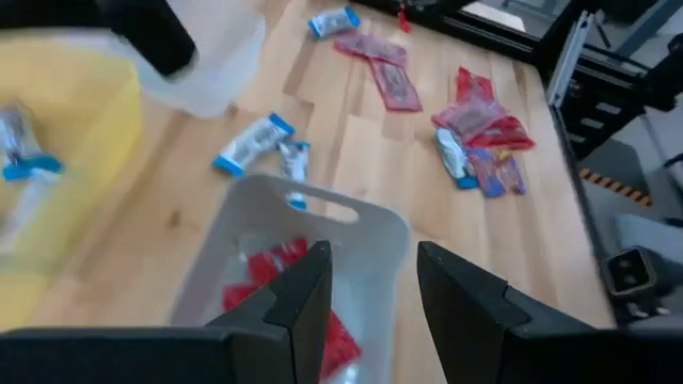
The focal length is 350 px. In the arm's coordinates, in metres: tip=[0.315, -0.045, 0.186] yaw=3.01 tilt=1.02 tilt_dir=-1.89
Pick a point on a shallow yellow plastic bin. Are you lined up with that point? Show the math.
Shallow yellow plastic bin: pixel (75, 84)
Where the gripper would land, going straight down: (287, 368)
Offset right in the picture ~ -0.223 m
Offset up in the picture ~ 0.224 m
Picture right, in the arm's axes = (cos(yaw), sin(yaw)) = (cos(3.01), sin(3.01)) = (-0.991, 0.131)
Picture up, in the arm's axes = (-sin(yaw), cos(yaw)) = (-0.131, -0.991)
Move = offset right * picture right + offset up * picture up = -0.223 * (-0.991, 0.131) + 0.224 * (-0.131, -0.991) = (0.192, -0.251) m
Target = tip + move = (0.315, -0.045) + (0.192, -0.251) = (0.507, -0.296) m
Distance to move = sqrt(0.192**2 + (-0.251)**2) = 0.316 m
Lined up (within 0.02 m)? 0.316 >= 0.02, so no
